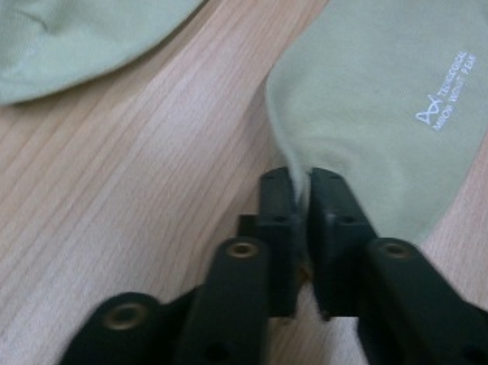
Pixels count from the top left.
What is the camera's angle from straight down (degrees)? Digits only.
19

